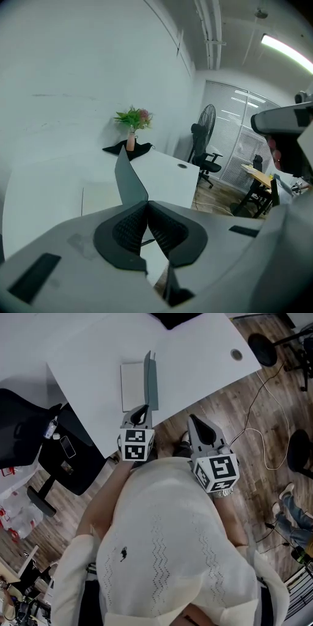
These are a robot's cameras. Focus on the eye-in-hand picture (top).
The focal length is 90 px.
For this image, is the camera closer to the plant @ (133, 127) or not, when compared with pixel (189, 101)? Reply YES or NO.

YES

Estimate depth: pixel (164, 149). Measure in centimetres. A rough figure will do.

~165 cm

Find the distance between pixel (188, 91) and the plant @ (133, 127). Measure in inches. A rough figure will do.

~73 in

